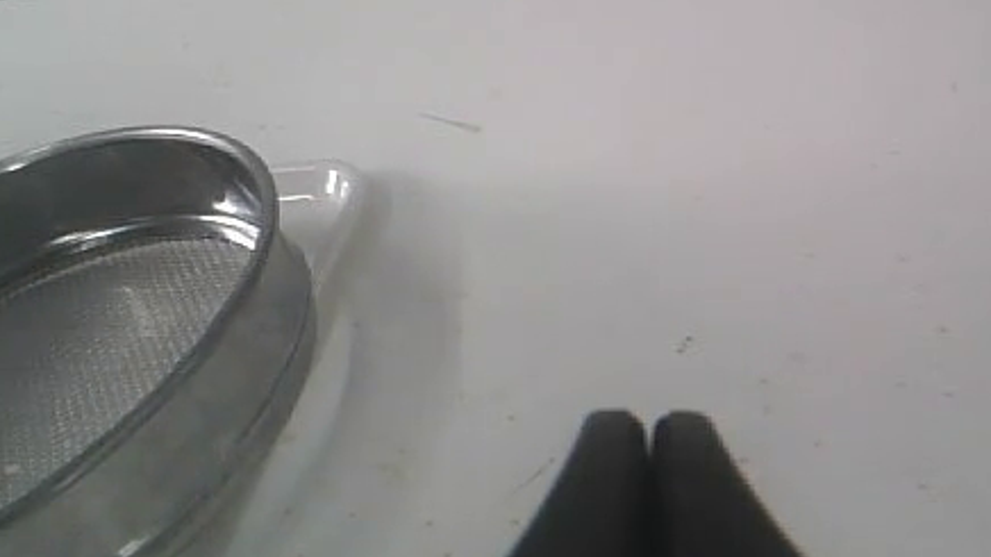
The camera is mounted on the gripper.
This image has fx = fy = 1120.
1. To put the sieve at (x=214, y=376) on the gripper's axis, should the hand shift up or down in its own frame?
You'd move down.
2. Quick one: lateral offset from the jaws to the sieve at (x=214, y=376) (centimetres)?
Something like 11.2 cm to the left.
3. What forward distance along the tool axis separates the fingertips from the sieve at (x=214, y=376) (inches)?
Roughly 6.7 in ahead of the tips.
